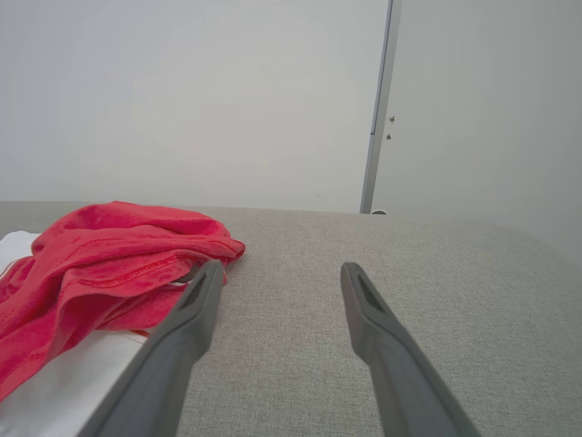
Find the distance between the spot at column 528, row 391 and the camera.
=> Around 0.217 m
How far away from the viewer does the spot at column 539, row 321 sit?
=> Around 0.282 m
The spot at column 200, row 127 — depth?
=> Around 0.645 m
